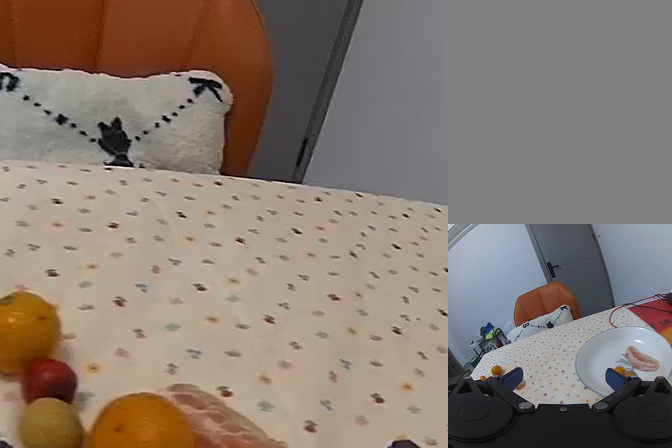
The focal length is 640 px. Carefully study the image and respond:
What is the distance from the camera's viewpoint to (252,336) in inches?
13.90

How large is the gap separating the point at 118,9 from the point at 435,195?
0.985 meters

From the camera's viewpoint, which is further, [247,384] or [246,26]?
[246,26]

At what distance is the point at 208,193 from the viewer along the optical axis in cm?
50.0

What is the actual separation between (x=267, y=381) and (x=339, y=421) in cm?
4.3

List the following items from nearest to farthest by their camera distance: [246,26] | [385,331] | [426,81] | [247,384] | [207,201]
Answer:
[247,384] < [385,331] < [207,201] < [246,26] < [426,81]

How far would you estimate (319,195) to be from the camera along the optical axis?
55.5cm

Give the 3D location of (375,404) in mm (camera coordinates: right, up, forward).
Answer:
(83, -96, 328)

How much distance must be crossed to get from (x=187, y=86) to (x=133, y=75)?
9.8 centimetres

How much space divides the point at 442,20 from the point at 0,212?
57.51 inches

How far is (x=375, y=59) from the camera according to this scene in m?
1.843

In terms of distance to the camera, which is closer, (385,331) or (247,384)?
(247,384)

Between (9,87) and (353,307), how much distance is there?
505 mm

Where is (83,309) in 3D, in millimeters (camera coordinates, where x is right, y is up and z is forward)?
(-75, -45, 334)

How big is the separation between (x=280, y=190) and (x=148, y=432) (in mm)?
342

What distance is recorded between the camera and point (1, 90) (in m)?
0.708

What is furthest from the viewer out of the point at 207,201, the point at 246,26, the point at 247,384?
the point at 246,26

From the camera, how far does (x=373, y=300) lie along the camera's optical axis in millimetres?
424

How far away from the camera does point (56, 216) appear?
41.9 centimetres

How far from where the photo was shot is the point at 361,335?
1.259 ft

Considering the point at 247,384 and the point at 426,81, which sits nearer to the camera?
the point at 247,384

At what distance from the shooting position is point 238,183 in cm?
53.2

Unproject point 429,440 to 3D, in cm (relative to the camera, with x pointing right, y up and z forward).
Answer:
(11.0, -11.2, 31.2)
